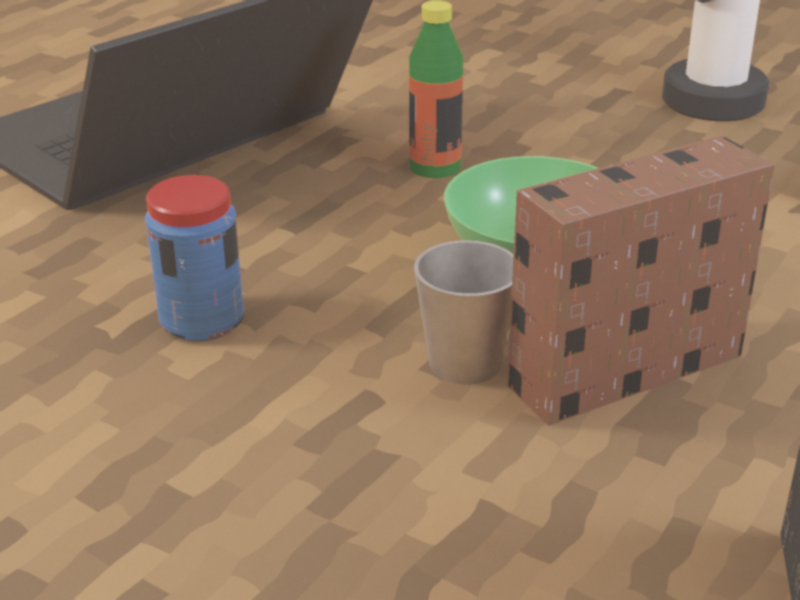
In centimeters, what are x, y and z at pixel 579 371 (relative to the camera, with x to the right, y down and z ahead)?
(13.8, 5.5, 93.9)

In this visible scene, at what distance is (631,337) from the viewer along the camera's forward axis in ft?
3.116

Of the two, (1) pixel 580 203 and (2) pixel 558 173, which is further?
(2) pixel 558 173

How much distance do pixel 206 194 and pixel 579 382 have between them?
340 mm

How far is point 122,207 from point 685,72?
0.686 meters

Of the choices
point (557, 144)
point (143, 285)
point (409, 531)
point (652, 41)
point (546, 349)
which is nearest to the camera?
point (409, 531)

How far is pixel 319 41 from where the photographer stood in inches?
52.10

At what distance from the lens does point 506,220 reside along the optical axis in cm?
120.7

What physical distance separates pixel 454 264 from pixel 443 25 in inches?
13.20

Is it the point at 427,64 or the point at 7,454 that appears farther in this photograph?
the point at 427,64

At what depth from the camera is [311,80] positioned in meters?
1.379

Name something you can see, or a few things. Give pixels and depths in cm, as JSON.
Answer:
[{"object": "laptop", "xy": [182, 96], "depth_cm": 123.0}, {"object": "box", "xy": [633, 274], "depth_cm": 91.6}]

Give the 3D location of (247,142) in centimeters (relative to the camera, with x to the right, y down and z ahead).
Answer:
(-17.3, -17.9, 139.0)

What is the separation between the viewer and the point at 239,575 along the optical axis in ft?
2.691

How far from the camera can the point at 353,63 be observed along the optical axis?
5.227 feet

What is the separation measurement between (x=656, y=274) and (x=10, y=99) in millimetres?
911

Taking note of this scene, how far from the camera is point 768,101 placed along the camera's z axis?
1.481 metres

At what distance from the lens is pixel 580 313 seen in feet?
2.980
